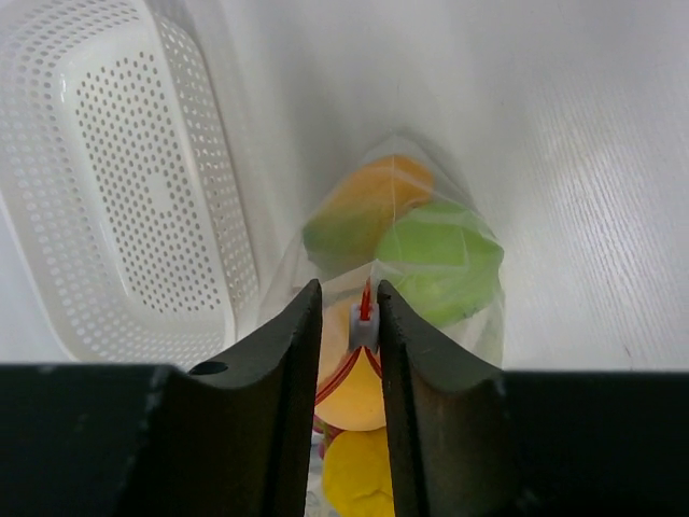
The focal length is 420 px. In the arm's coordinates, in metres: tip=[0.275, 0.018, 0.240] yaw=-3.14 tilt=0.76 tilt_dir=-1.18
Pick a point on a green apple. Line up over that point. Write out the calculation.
Green apple: pixel (438, 255)
Spot straight below the gripper: (421, 247)
Offset right in the picture ≈ 0.011 m
Offset up in the picture ≈ -0.006 m
Picture right, in the arm's axes = (cos(yaw), sin(yaw)) = (cos(-3.14), sin(-3.14)) = (-1.000, -0.002)
Picture up, in the arm's axes = (-sin(yaw), cos(yaw)) = (0.002, -1.000)
Move = offset right · picture right + offset up · picture up = 0.011 · (-1.000, -0.002) + (-0.006) · (0.002, -1.000) = (-0.011, 0.006) m
Target = tip + move = (0.275, 0.018) + (-0.011, 0.006) = (0.264, 0.024) m
Distance to move = √((-0.011)² + 0.006²) = 0.013 m
Lined up before the move (within 0.02 m)? 0.013 < 0.02, so yes
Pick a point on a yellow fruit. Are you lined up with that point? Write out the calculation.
Yellow fruit: pixel (357, 481)
Spot straight below the gripper: (421, 247)
Offset right in the picture ≈ -0.023 m
Offset up in the picture ≈ -0.138 m
Picture right, in the arm's axes = (cos(yaw), sin(yaw)) = (cos(-3.14), sin(-3.14)) = (-1.000, -0.002)
Picture up, in the arm's axes = (-sin(yaw), cos(yaw)) = (0.002, -1.000)
Move = offset right · picture right + offset up · picture up = -0.023 · (-1.000, -0.002) + (-0.138) · (0.002, -1.000) = (0.023, 0.138) m
Target = tip + move = (0.275, 0.018) + (0.023, 0.138) = (0.298, 0.156) m
Distance to move = √(0.023² + 0.138²) = 0.140 m
Lined up (within 0.02 m)? 0.140 ≥ 0.02, so no
